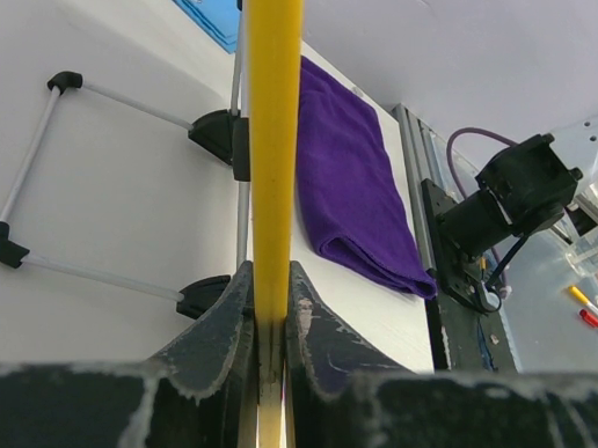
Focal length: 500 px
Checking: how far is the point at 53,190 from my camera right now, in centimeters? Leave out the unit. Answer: 27.2
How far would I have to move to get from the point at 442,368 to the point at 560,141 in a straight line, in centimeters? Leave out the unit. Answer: 26.7
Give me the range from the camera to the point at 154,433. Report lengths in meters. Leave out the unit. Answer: 0.032
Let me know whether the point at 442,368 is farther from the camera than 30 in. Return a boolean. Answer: False
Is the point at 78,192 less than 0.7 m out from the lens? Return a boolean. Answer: True
